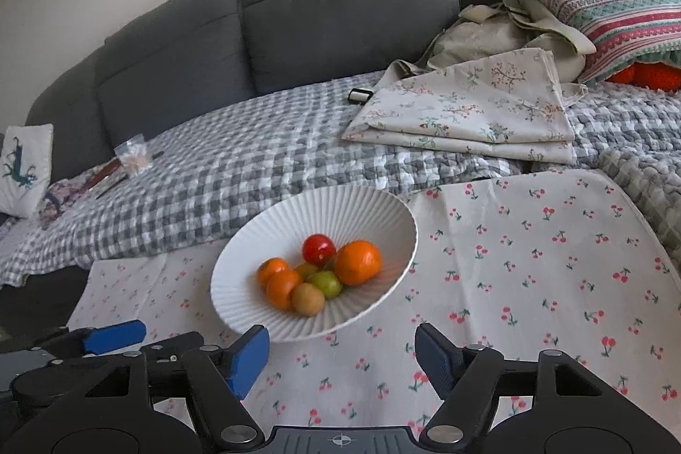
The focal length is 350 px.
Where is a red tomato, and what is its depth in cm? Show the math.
Location: (319, 249)
Opposite edges: (305, 261), (329, 238)
Span in pixels = sqrt((329 - 305)^2 + (261 - 238)^2) = 33 px
Real span: about 3.3 cm
Distance from the camera = focal length * real span / span in pixels = 350 * 3.3 / 33 = 35.0 cm
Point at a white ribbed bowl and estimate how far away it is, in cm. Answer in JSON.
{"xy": [343, 213], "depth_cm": 39.8}
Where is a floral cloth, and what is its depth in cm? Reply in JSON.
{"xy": [500, 104], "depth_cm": 43.8}
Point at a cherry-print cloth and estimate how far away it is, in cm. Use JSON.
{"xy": [529, 264], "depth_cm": 29.3}
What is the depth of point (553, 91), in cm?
39.3
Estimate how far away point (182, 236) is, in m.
0.476
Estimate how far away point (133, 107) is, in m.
0.914
